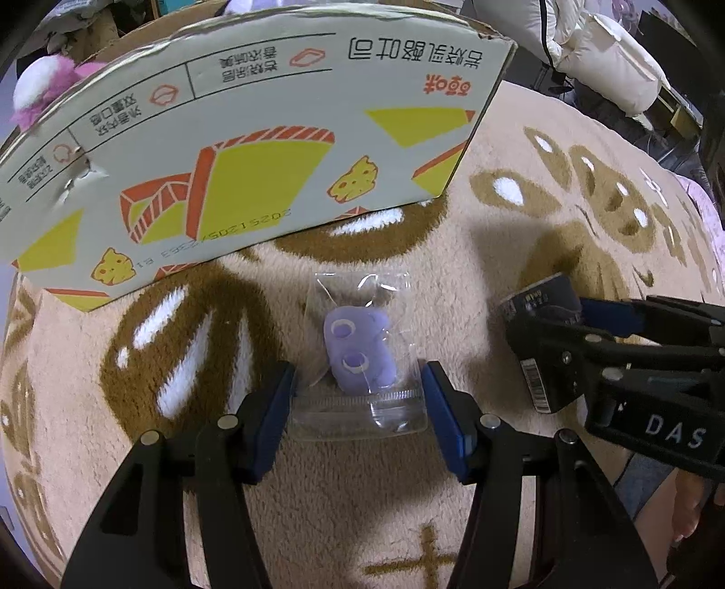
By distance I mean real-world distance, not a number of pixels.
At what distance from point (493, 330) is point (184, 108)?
16.4 cm

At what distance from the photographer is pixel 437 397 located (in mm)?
94

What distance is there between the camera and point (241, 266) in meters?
0.14

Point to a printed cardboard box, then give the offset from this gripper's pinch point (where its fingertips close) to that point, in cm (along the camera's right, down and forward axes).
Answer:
[253,149], offset (-3.7, -8.6, -4.6)

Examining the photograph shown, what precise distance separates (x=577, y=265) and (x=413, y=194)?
0.449 ft

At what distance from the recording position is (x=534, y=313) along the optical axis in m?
0.12

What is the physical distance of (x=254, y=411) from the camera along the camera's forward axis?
0.08m

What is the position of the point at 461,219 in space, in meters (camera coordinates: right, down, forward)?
(0.064, -0.048, 0.162)

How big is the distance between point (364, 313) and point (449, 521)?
0.375 feet

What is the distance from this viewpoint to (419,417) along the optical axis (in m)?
0.11

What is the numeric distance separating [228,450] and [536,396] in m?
0.14

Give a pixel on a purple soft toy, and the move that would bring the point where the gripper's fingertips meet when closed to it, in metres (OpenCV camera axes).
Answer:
[360,353], offset (0.001, -0.010, -0.012)

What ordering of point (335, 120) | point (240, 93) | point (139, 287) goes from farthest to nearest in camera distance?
1. point (139, 287)
2. point (335, 120)
3. point (240, 93)

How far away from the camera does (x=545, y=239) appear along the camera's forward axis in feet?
0.54

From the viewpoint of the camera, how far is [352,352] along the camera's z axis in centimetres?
11.9

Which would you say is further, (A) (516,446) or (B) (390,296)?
(B) (390,296)

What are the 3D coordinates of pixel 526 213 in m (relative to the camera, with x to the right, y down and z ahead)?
(0.123, -0.060, 0.172)

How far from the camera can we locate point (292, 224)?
0.14 metres

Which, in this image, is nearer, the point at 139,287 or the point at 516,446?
the point at 516,446
